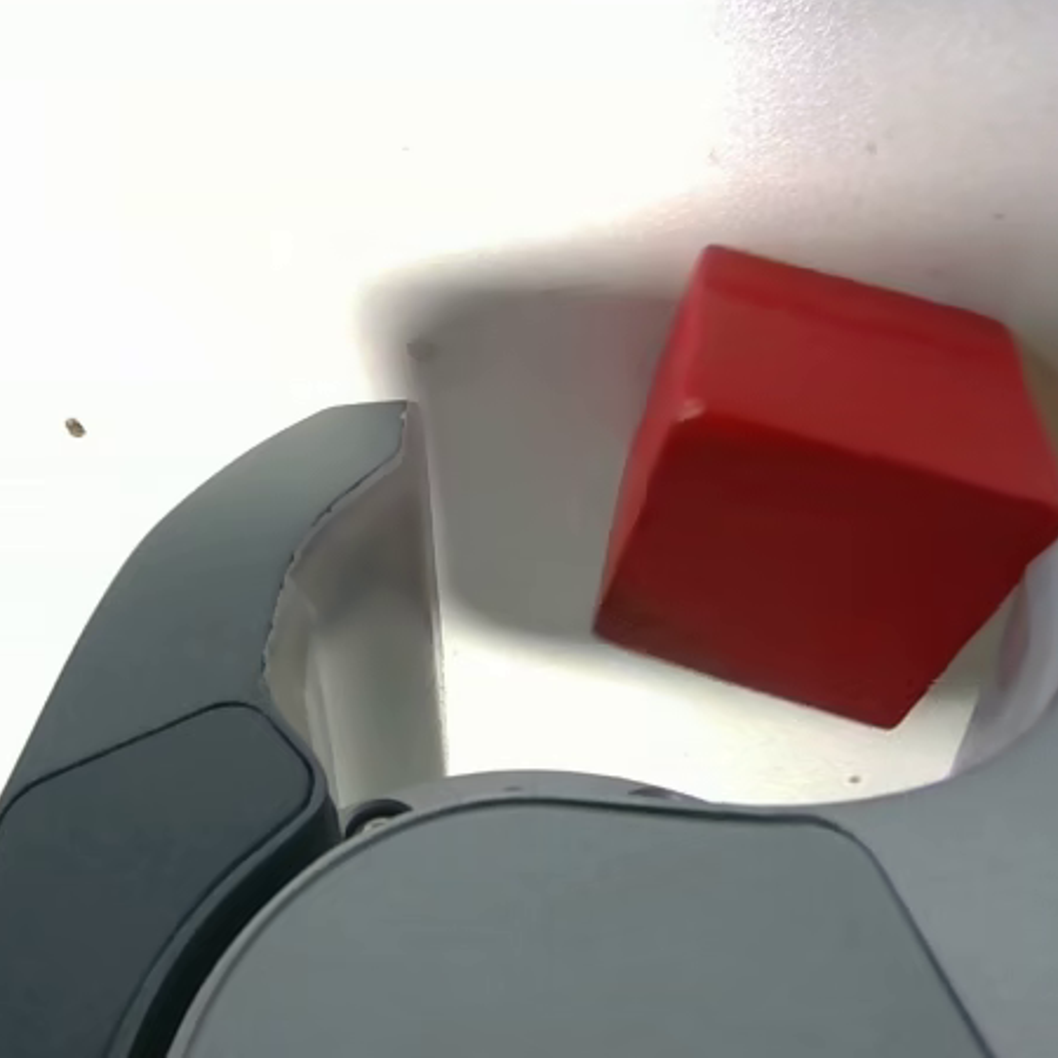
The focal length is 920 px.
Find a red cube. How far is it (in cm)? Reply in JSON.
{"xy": [840, 492], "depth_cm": 9.3}
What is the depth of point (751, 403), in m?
0.094
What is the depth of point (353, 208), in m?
0.135
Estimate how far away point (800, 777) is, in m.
0.184
